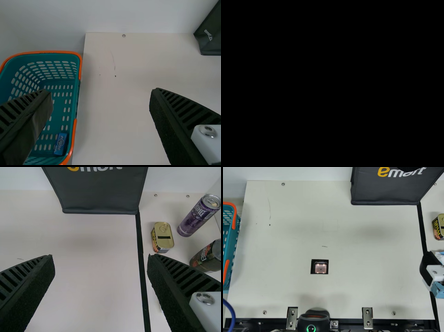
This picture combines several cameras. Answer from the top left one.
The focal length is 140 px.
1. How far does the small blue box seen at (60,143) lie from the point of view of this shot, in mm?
The small blue box seen at (60,143) sits about 500 mm away.
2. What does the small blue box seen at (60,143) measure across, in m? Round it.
Just about 0.04 m.
